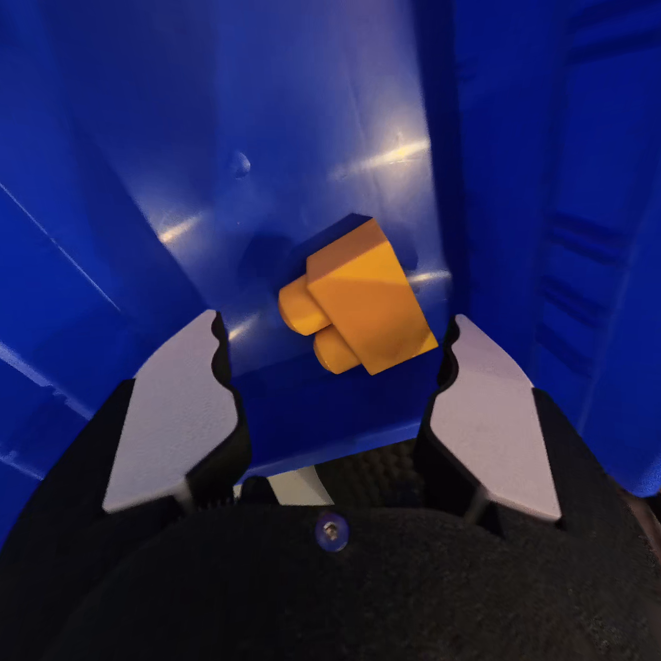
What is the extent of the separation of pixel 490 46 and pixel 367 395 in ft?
0.514

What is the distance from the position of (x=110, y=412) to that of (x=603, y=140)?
0.139 m

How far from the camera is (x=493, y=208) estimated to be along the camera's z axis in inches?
4.53

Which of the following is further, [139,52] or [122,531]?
[139,52]

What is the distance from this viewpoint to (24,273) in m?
0.123

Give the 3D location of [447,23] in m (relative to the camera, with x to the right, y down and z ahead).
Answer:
(0.041, -0.107, 0.099)

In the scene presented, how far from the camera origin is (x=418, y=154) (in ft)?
0.401

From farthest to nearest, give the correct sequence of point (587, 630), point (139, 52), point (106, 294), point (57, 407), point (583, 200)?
point (106, 294), point (57, 407), point (139, 52), point (583, 200), point (587, 630)

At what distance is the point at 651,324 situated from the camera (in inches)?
2.93

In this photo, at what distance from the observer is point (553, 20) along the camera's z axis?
68mm

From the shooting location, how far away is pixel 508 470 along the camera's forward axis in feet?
0.207

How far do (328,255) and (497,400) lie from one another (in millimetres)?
82

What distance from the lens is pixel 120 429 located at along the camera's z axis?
0.072 meters

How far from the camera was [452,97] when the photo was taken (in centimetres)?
11.1

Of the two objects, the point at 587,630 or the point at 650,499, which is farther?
the point at 650,499

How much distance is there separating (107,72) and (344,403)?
0.579 feet

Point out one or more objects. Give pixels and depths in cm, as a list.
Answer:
- blue bin (213, 109): 11.0 cm
- two-stud orange block (364, 298): 11.9 cm

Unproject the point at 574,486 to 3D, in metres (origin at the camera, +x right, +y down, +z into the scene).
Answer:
(0.051, 0.032, 0.060)
